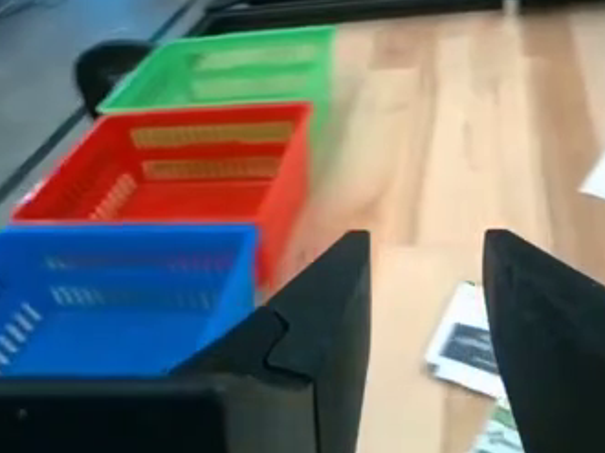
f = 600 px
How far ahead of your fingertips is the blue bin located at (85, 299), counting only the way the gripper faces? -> 18.5 centimeters in the pointing direction.
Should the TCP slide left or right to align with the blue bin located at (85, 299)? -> I'd say left.
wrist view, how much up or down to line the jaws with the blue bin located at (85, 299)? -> 13.1 centimeters down in the tool frame.
